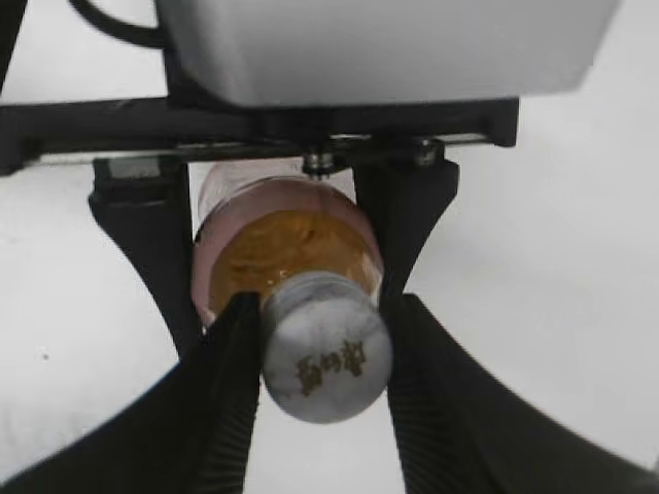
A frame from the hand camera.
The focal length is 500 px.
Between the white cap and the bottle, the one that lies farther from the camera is the bottle.
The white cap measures 2.6 centimetres across.
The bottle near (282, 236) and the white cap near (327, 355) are 4.5 centimetres apart.
